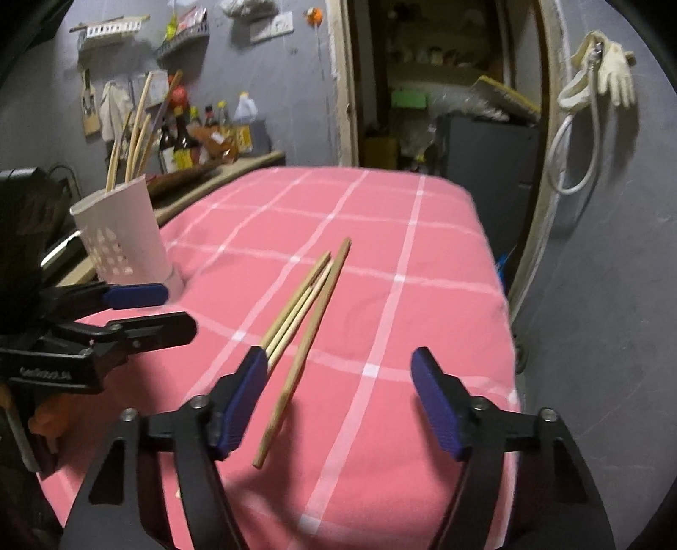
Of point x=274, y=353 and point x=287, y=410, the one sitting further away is point x=274, y=353.
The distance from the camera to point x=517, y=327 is 92.1 cm.
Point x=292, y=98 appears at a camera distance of 71.1 cm.
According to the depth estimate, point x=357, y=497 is 9.5 cm from the camera.
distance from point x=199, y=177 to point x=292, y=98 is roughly 41.5 cm
